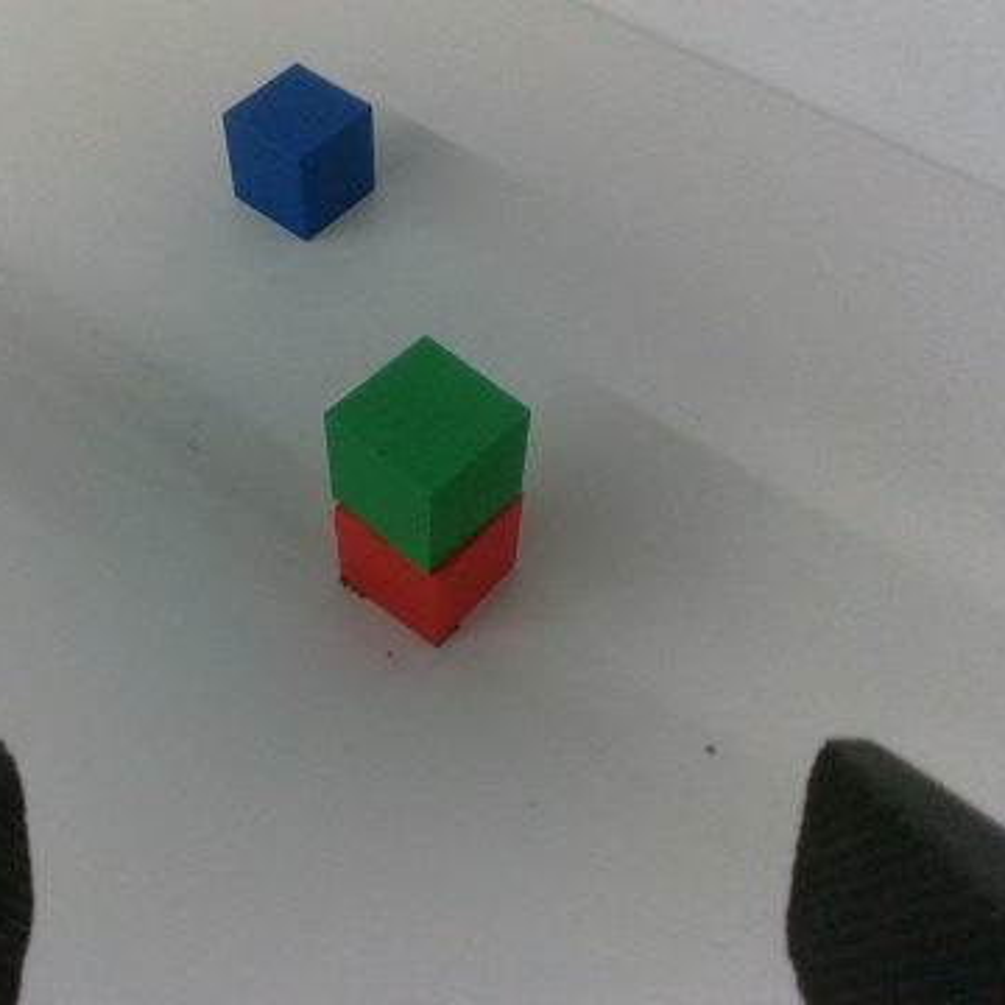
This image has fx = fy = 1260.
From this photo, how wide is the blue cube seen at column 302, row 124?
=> Probably around 7.5 cm.
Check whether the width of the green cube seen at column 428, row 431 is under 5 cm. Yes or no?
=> No.
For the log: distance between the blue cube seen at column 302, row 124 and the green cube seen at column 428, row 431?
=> Somewhere around 22.7 cm.
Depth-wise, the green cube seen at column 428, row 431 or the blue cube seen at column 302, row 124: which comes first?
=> Going with the green cube.
